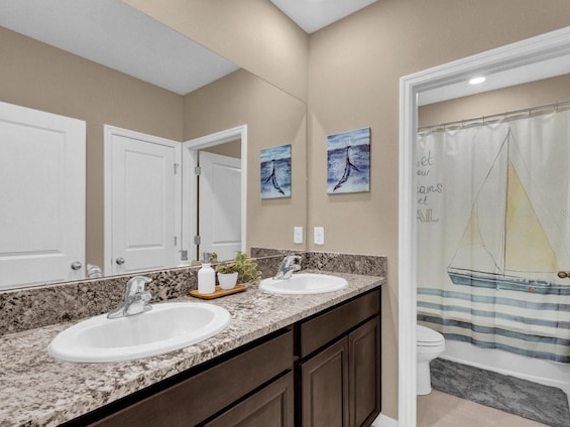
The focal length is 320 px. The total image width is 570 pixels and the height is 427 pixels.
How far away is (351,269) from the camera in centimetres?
198

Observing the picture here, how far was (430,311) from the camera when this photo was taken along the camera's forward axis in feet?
9.66

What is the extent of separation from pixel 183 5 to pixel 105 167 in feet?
2.82

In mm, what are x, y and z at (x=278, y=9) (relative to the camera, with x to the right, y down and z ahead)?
(-40, -1282, 2004)

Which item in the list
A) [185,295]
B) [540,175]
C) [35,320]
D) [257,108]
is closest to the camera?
[35,320]

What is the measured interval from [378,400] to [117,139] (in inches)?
74.4

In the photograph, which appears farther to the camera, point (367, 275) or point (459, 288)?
point (459, 288)

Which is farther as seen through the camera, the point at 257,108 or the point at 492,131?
the point at 492,131

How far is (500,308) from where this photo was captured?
2.60 metres

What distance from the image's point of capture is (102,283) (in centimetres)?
112

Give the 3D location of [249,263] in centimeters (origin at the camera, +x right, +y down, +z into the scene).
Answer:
(-18, 25, 162)

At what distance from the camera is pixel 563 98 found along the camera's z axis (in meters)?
2.47

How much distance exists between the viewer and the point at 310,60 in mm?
2232

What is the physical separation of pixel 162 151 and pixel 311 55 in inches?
54.7

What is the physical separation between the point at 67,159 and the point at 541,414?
2.90 m

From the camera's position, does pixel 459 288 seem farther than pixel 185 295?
Yes

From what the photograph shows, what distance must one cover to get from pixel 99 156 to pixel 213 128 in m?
0.59

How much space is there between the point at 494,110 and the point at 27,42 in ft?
10.3

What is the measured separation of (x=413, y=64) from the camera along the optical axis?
1.79m

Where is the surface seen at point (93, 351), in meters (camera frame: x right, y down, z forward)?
(-0.45, 0.33, 0.74)

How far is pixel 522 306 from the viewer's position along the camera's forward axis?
2.51 m

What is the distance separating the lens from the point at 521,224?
97.0 inches

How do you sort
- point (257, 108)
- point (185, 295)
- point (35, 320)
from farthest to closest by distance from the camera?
point (257, 108), point (185, 295), point (35, 320)
